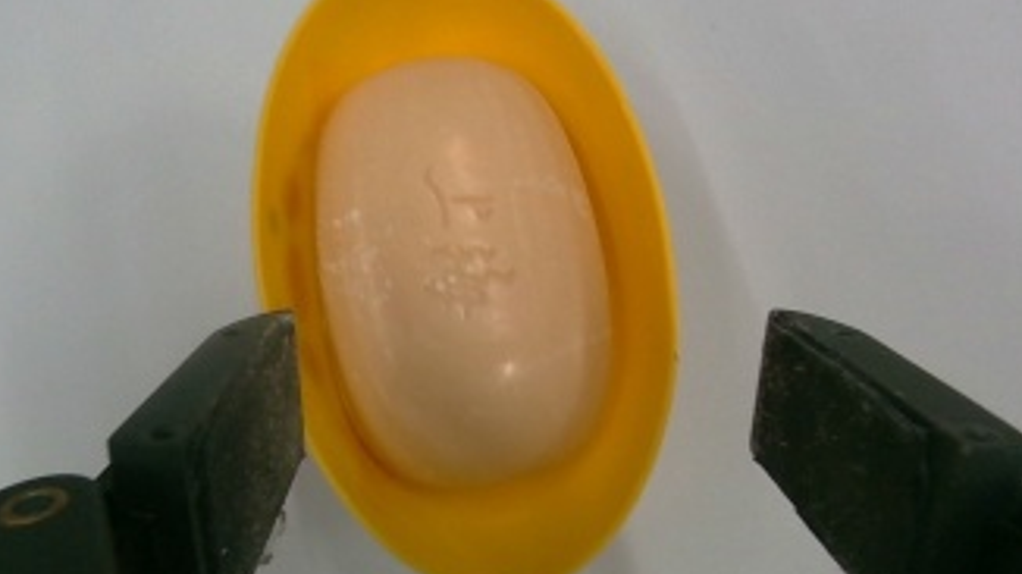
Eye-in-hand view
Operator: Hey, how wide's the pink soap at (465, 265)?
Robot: roughly 5.6cm
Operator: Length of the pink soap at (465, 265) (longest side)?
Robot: roughly 9.0cm
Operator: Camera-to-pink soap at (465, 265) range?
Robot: roughly 12.5cm
